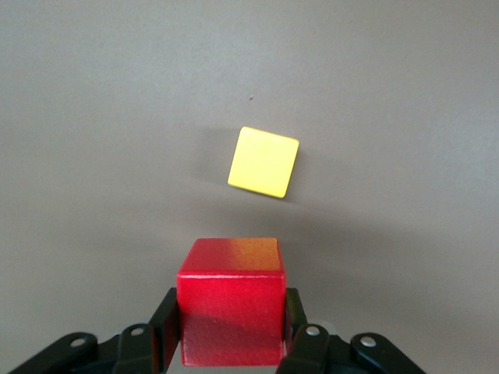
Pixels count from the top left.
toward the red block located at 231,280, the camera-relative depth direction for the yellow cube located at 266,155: closer
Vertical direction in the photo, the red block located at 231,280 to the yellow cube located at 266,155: up.
